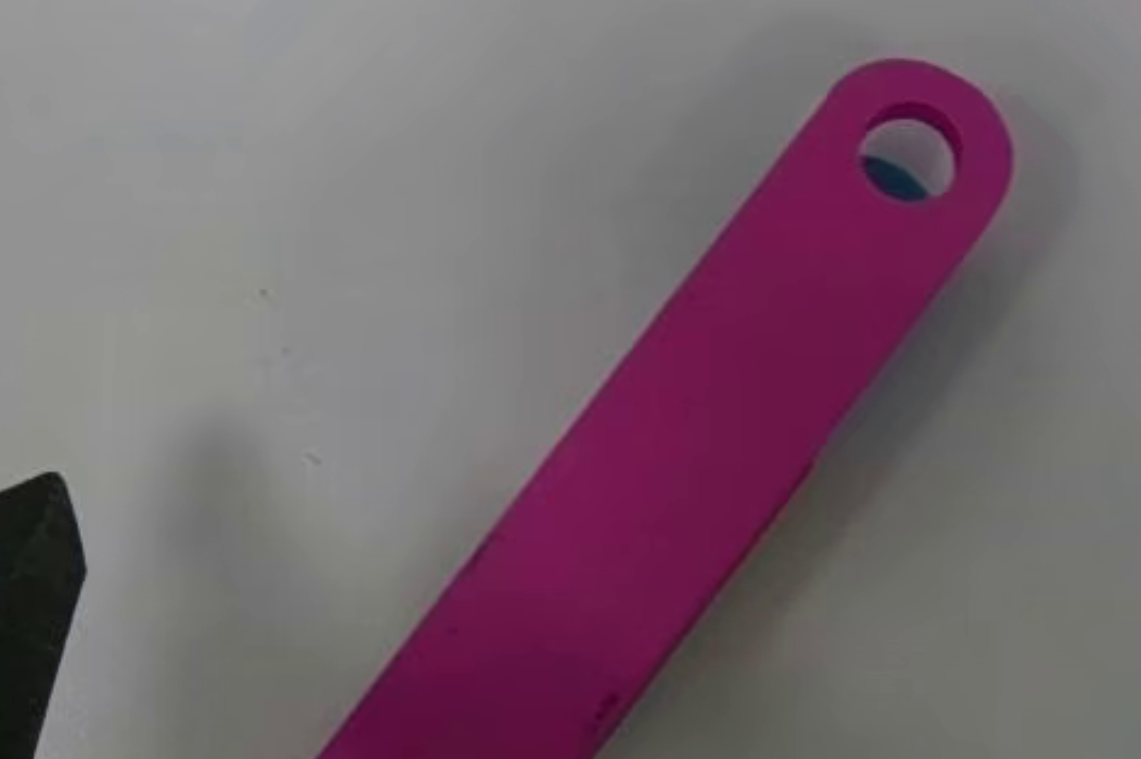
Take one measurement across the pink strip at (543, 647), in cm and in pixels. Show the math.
Real size ≈ 1.9 cm
Edge pixels: (455, 580), (624, 710)
Size in the image = sqrt((624 - 455)^2 + (710 - 580)^2) = 213 px
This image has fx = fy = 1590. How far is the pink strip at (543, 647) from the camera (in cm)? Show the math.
Depth = focal length * real size / size in the image = 1590 * 1.9 / 213 = 14.2 cm
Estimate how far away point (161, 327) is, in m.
0.16
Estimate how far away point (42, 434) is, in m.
0.16
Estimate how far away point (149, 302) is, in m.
0.16
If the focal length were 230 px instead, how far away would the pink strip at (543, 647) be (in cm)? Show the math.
Depth = focal length * real size / size in the image = 230 * 1.9 / 213 = 2.1 cm
